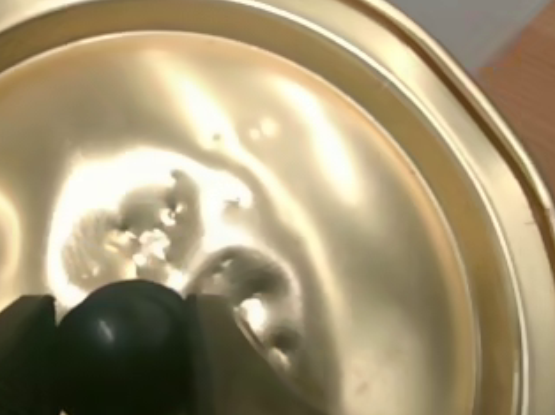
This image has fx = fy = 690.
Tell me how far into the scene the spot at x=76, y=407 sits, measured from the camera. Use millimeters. 119
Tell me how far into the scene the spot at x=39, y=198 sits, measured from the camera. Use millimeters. 142
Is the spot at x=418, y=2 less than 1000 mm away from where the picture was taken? Yes
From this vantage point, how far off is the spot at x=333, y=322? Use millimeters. 143
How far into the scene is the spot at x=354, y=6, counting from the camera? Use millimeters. 138
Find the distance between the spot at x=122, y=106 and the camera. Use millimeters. 144
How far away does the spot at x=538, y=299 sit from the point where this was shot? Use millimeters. 135
